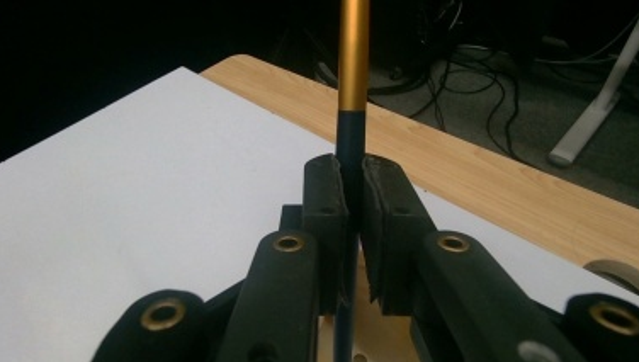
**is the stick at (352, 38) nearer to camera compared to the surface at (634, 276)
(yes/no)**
Yes

